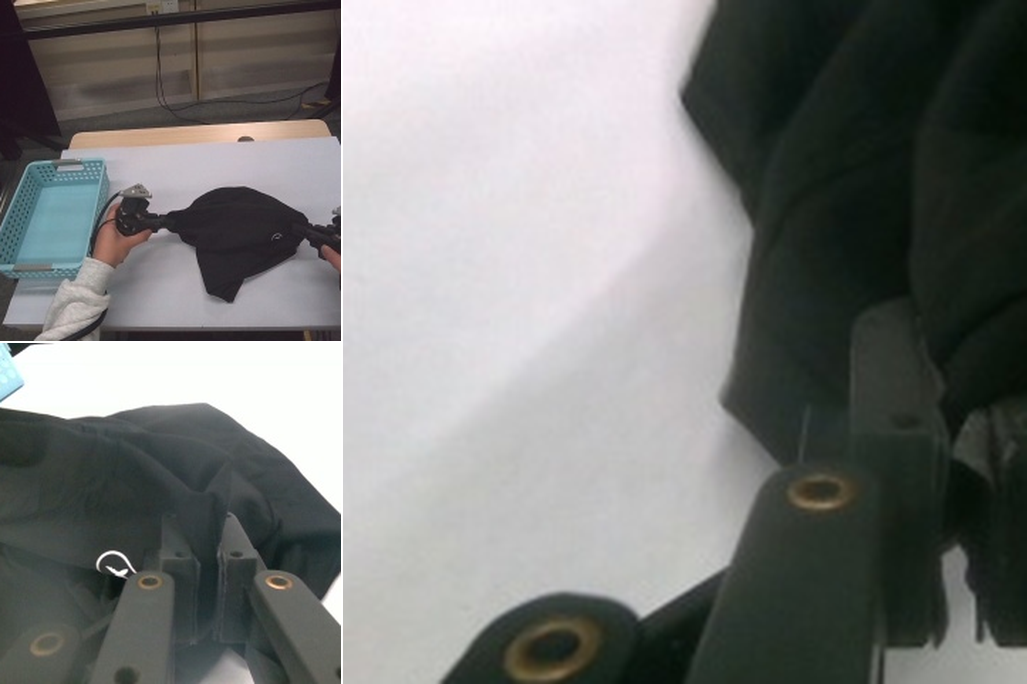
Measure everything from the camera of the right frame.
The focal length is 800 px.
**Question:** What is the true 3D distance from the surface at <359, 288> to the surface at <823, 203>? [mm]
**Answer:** Roughly 84 mm in a straight line.

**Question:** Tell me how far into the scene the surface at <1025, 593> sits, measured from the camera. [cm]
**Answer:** 7.4 cm from the camera.

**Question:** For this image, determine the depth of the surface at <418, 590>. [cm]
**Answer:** The depth is 13.1 cm.

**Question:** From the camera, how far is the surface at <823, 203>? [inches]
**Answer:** About 5.8 in from the camera.

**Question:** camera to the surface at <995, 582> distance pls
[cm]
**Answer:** Roughly 7.4 cm.

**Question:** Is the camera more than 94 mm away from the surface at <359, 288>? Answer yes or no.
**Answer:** Yes.

